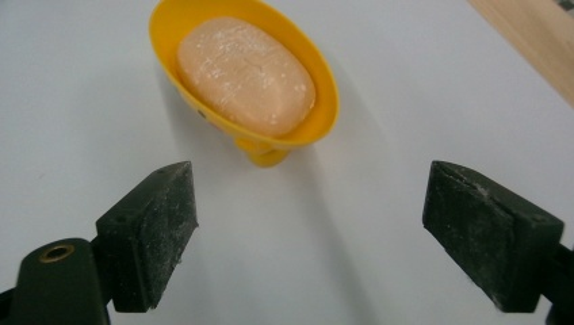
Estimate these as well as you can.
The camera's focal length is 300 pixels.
Any idea how far the surface at (394, 224) is from the surface at (372, 95)?
(A) 14.6 cm
(B) 5.9 cm
(C) 9.2 cm
(C) 9.2 cm
Compare the surface at (372, 95) with the surface at (291, 206): which one is closer to the camera?
(A) the surface at (372, 95)
(B) the surface at (291, 206)
(B) the surface at (291, 206)
depth from camera for the surface at (322, 243)
(A) 17.0 cm
(B) 49.9 cm
(C) 29.1 cm
(A) 17.0 cm
how far is it the surface at (322, 243) to the surface at (442, 157)
(A) 9.7 cm
(B) 6.3 cm
(A) 9.7 cm
Camera-to-surface at (279, 228) range?
(A) 17.4 cm
(B) 5.6 cm
(C) 9.9 cm
(A) 17.4 cm
So how far away from us is the surface at (394, 224) in this picture?
(A) 17.4 cm
(B) 10.1 cm
(A) 17.4 cm
what's the real distance the surface at (291, 206) to the surface at (148, 156)
(A) 10.0 cm
(B) 6.8 cm
(C) 21.8 cm
(D) 14.8 cm
(A) 10.0 cm
Give me the range from the camera to the surface at (442, 157).
(A) 10.1 cm
(B) 19.2 cm
(C) 36.4 cm
(B) 19.2 cm
